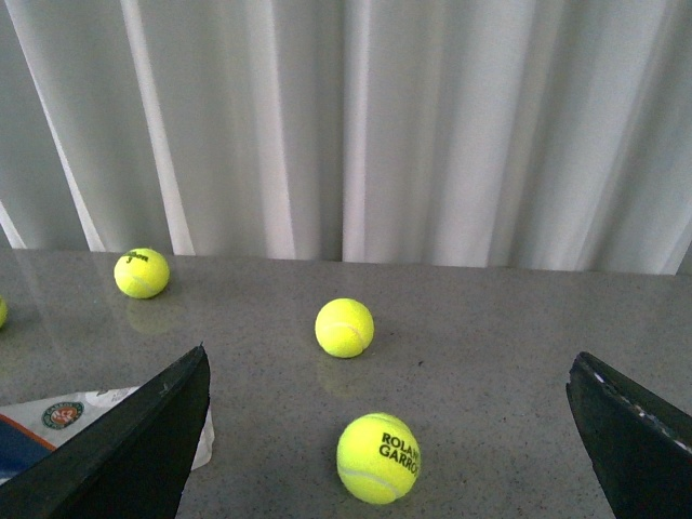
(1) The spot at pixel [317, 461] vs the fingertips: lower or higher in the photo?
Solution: lower
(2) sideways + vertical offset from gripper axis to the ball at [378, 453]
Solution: 0.6 in right; 8.5 in down
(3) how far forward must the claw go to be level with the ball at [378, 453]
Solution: approximately 5.2 in
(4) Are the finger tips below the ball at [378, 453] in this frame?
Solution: no
